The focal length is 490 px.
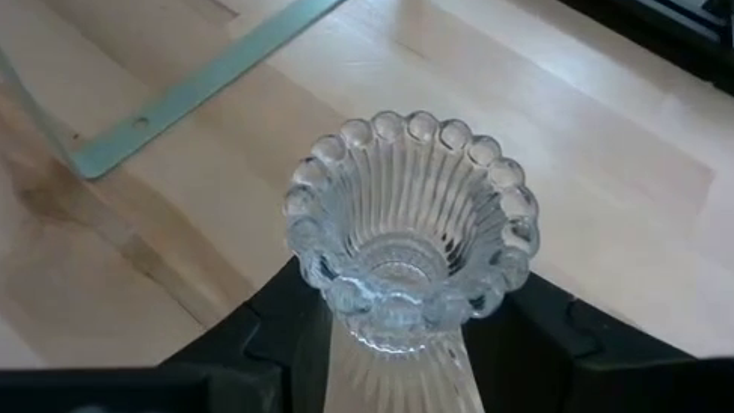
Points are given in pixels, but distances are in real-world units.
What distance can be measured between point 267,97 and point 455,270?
12.9 cm

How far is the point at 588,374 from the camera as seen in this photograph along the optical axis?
0.06 meters

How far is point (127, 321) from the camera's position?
154 millimetres

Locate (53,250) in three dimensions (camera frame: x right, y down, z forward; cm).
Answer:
(-10.5, 1.5, 16.1)

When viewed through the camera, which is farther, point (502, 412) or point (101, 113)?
point (101, 113)

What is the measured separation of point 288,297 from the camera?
7.8 cm

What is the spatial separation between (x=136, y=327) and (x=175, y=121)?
0.263ft

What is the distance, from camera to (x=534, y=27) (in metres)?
0.24

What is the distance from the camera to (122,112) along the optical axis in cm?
18.9

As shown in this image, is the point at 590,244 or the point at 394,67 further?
the point at 394,67

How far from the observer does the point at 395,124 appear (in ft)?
0.32

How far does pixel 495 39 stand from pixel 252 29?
0.12 metres

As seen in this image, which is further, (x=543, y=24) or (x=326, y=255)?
(x=543, y=24)

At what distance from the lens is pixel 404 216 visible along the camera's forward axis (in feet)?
0.36

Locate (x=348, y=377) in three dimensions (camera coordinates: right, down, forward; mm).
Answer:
(-6, 53, 155)

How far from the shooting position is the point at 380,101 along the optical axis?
0.686 feet

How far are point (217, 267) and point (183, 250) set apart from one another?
1.4 cm

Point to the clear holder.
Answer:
[410, 232]
